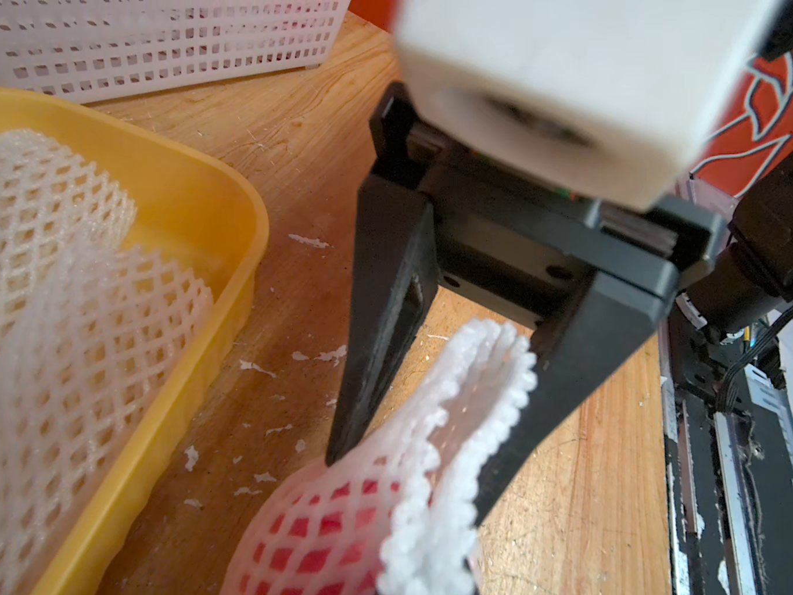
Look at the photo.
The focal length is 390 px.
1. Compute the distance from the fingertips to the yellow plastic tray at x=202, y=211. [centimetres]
Distance is 21.5 cm.
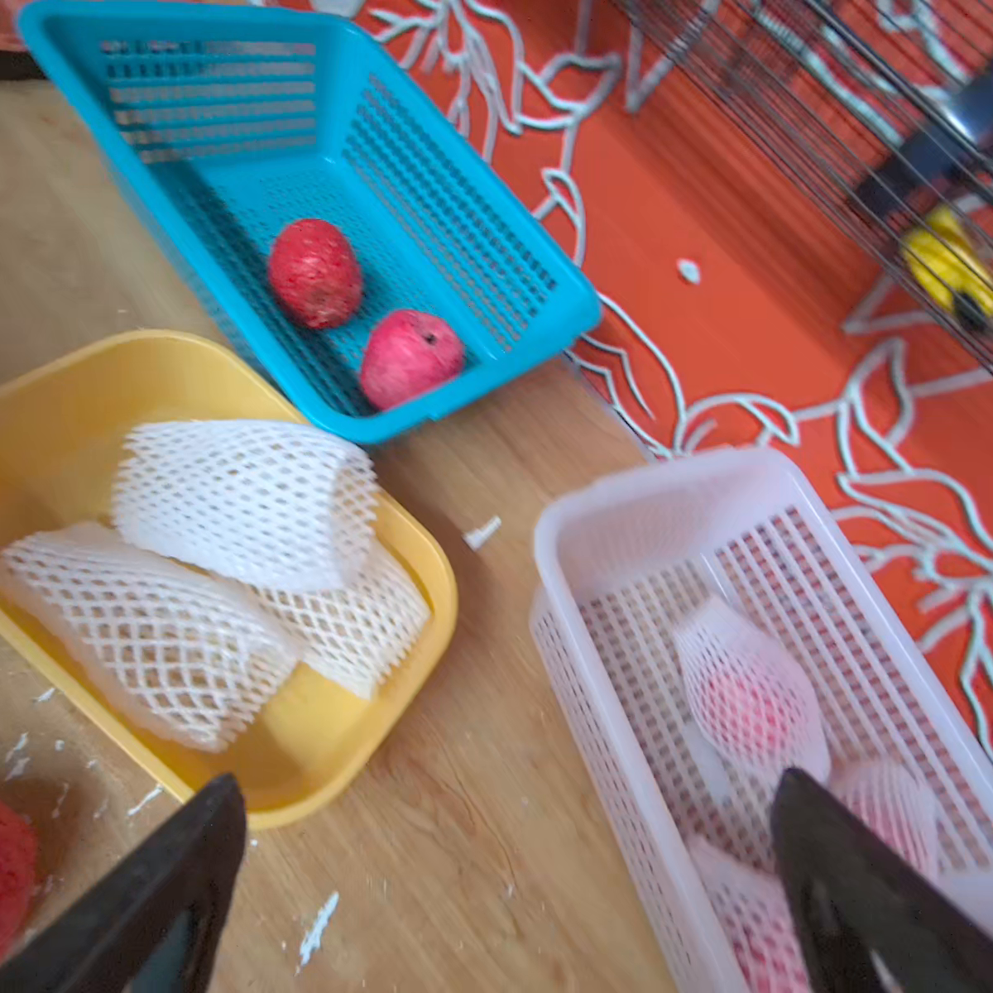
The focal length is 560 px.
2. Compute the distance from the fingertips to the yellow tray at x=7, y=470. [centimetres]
Distance is 33.6 cm.
